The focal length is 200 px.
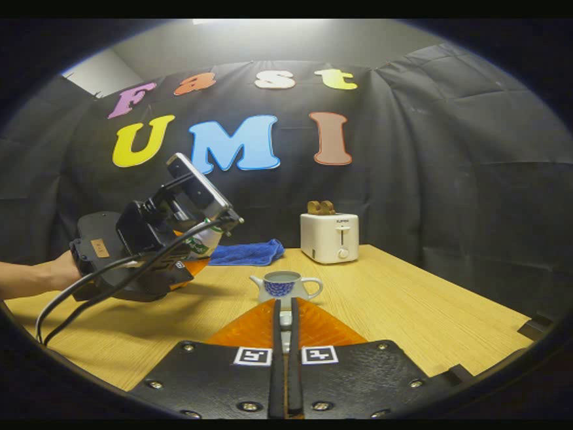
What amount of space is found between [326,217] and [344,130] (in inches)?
18.81

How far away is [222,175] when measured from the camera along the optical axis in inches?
28.93

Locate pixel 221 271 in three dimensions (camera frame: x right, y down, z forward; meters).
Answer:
(-0.180, 0.175, 0.509)

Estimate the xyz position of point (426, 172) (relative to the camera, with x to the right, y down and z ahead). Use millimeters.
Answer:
(554, -209, 597)

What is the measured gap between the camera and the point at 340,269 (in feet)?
1.650

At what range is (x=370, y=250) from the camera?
2.255 ft

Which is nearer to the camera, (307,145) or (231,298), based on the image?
(231,298)

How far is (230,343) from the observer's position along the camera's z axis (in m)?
0.071

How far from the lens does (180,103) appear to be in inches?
28.22

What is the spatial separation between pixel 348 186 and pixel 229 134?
0.533 meters

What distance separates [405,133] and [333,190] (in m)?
0.474

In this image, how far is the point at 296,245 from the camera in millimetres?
771

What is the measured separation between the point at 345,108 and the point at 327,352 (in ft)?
3.102

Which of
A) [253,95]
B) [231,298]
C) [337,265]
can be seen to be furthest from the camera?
[253,95]

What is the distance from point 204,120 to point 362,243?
35.64 inches

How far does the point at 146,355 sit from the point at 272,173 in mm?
730

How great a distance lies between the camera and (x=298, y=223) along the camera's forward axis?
0.761 m

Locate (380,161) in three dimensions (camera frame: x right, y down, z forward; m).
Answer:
(0.397, -0.265, 0.732)

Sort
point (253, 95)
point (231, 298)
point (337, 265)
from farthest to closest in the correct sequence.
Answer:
point (253, 95)
point (337, 265)
point (231, 298)

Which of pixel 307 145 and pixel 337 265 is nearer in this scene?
pixel 337 265

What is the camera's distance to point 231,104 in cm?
71.9

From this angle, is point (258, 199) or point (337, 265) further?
point (258, 199)

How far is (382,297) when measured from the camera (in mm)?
319
